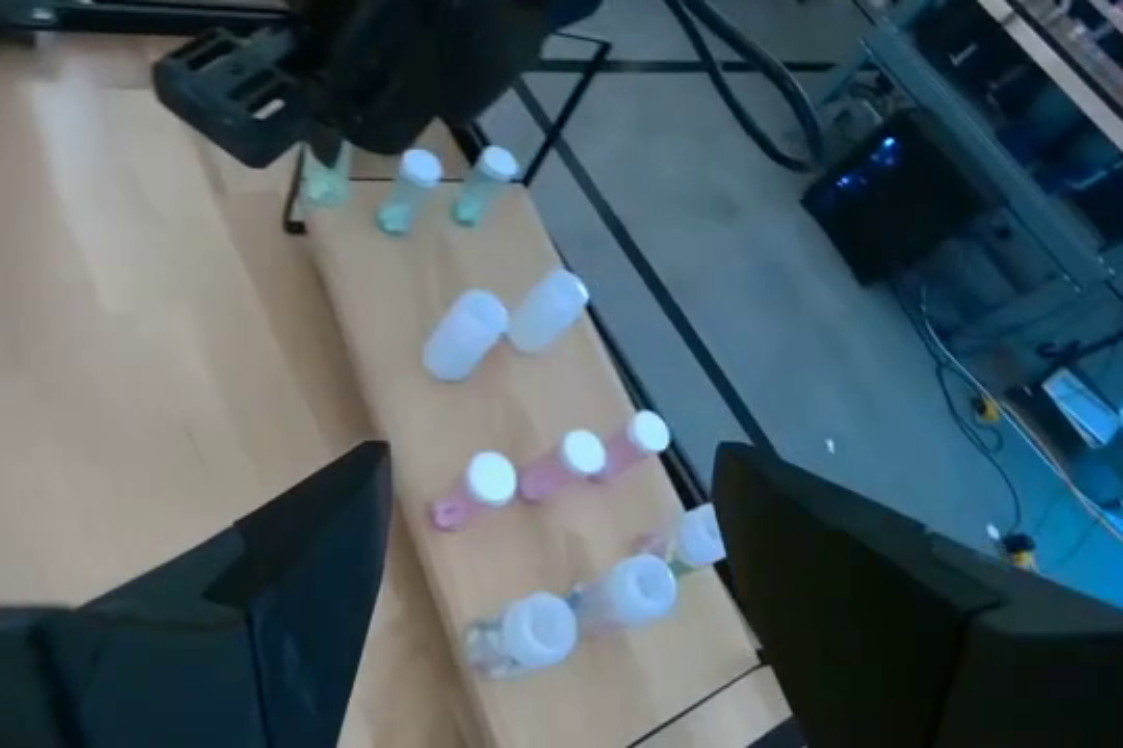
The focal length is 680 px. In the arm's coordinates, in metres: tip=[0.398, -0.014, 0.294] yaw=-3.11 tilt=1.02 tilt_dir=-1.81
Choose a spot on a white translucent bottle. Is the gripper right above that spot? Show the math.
White translucent bottle: pixel (516, 643)
Where the gripper would land: (264, 725)
Offset right in the image ≈ 0.098 m
Offset up in the image ≈ 0.030 m
Image right, in the arm's axes = (cos(yaw), sin(yaw)) = (cos(-3.11), sin(-3.11)) = (-1.000, -0.032)
Image up, in the arm's axes = (-sin(yaw), cos(yaw)) = (0.032, -1.000)
Move = offset right · image right + offset up · image up = 0.098 · (-1.000, -0.032) + 0.030 · (0.032, -1.000) = (-0.097, -0.033) m
New position = tip + move = (0.398, -0.014) + (-0.097, -0.033) = (0.301, -0.047) m
Distance to move = √((-0.097)² + (-0.033)²) = 0.102 m
Lined up (within 0.02 m)? 0.102 ≥ 0.02, so no
